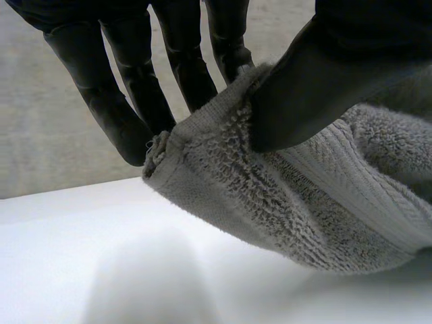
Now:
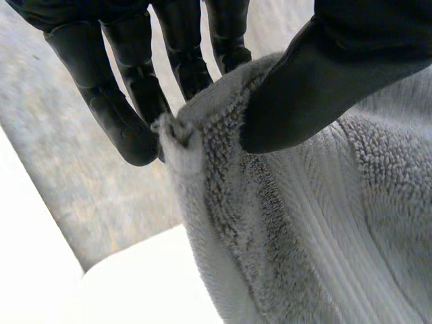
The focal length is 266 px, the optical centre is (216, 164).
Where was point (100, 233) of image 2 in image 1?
[8, 168]
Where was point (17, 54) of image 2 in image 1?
out of view
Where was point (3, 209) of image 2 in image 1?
out of view
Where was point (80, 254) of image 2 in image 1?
out of view
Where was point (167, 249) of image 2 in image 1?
[75, 200]
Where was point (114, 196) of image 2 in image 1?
[33, 132]
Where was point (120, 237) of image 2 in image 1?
[30, 178]
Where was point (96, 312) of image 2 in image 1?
out of view
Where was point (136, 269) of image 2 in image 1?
[31, 212]
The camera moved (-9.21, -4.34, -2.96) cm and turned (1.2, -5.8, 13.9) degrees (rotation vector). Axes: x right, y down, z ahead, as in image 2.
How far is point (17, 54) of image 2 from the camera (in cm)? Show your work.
Match in image 1: out of view, so can't triangulate
Estimated depth ≈ 53.8 cm
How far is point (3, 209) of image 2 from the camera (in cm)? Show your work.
Match in image 1: out of view, so can't triangulate
Estimated depth ≈ 46.9 cm
